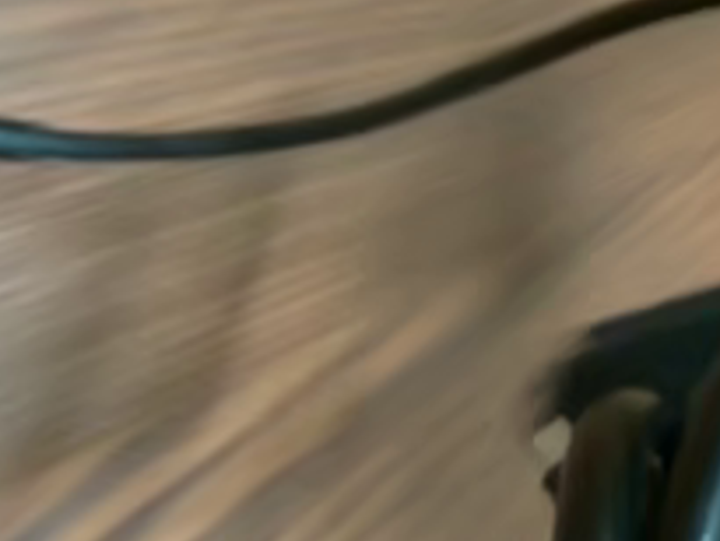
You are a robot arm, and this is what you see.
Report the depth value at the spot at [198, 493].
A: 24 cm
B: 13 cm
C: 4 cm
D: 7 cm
A
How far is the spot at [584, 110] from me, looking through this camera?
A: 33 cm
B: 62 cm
A
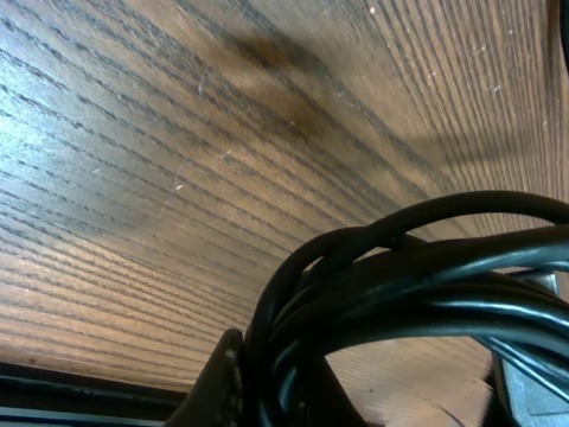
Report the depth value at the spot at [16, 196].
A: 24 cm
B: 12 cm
B
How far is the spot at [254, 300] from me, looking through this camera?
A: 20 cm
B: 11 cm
A
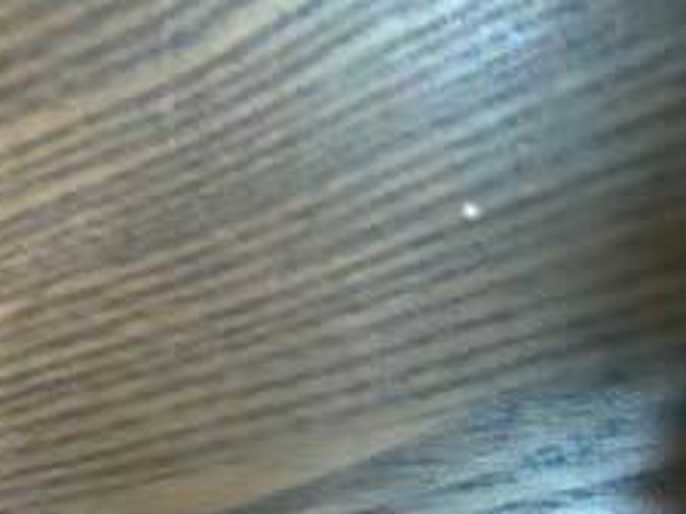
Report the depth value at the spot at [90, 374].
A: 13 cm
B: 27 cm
A
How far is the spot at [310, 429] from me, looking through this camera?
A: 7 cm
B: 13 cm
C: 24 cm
B
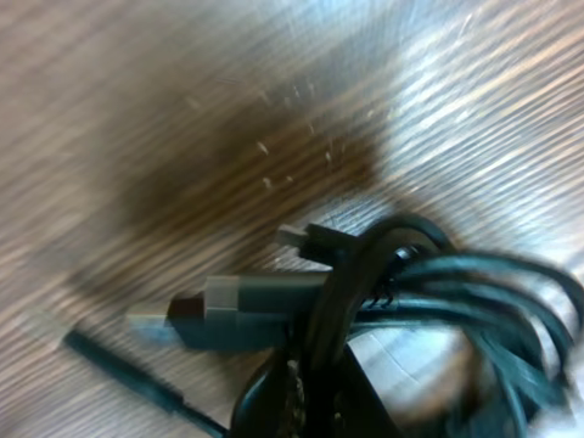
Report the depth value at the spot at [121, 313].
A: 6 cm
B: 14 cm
B
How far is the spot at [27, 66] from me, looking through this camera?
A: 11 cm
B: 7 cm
A
